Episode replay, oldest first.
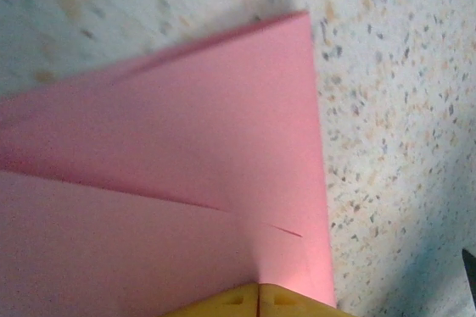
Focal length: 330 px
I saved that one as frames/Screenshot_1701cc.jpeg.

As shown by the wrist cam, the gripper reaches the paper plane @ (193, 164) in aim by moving up.
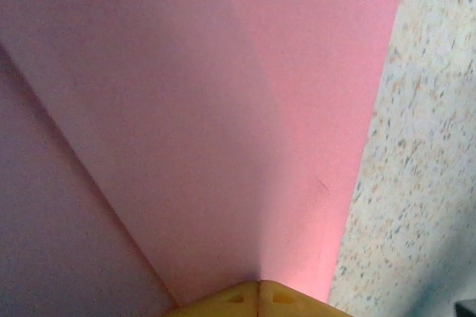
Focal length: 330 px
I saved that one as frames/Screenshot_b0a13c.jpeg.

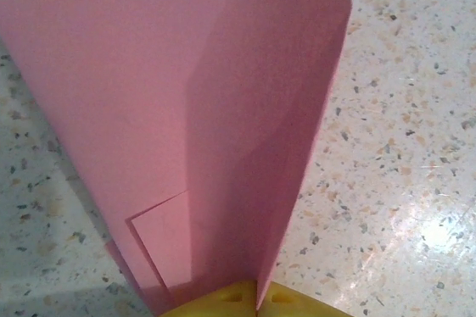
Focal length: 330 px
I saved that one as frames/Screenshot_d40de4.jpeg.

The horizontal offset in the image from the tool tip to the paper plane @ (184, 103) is 2.0 centimeters to the left.
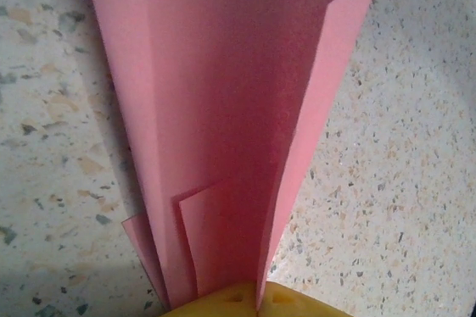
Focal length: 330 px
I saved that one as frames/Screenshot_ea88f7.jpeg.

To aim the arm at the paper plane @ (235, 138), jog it 0.6 centimeters to the left and 4.1 centimeters up.
